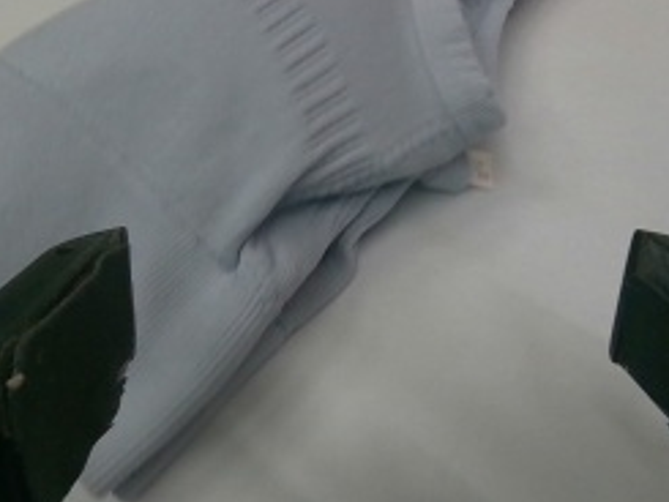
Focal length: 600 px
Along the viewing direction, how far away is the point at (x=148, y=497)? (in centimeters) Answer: Its depth is about 13.7 cm.
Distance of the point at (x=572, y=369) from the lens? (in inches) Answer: Somewhere near 5.9 in.
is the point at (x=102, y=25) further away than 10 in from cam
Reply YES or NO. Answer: NO
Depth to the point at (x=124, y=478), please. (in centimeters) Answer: About 13.5 cm.
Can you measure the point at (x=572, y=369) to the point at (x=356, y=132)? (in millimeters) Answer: It comes to 81 mm.
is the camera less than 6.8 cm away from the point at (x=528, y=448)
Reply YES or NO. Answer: NO
